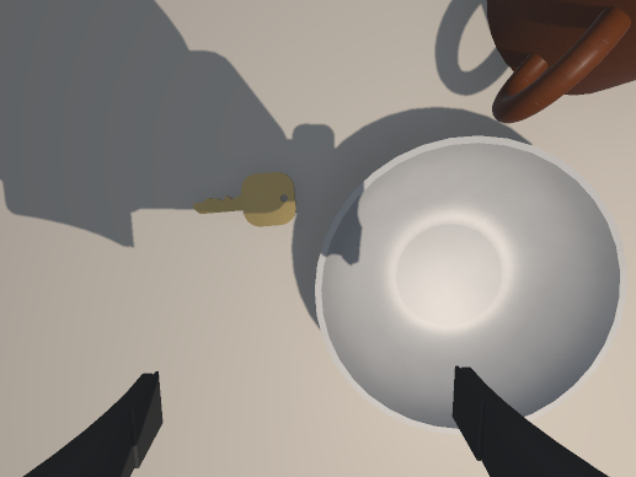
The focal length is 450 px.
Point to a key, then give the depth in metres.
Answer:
(258,201), 0.238 metres

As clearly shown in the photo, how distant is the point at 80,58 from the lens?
0.767 feet

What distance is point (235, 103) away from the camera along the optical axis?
234mm

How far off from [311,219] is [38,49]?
0.166m

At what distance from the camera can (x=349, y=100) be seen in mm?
232

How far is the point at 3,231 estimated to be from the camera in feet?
0.814

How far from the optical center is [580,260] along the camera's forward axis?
218mm

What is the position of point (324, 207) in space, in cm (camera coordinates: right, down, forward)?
(0.3, -1.7, 24.0)

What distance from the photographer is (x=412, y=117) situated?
0.232 m

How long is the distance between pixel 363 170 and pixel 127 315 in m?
0.154

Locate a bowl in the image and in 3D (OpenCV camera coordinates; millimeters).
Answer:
(470, 279), at (80, 22, 239)

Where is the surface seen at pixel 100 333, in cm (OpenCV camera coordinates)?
(-12.4, 5.4, 25.5)

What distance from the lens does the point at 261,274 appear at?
247 millimetres

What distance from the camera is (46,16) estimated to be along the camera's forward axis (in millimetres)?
231

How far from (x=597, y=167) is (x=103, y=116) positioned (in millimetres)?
256

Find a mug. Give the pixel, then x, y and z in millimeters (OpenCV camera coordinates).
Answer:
[567, 3], at (87, -83, 161)
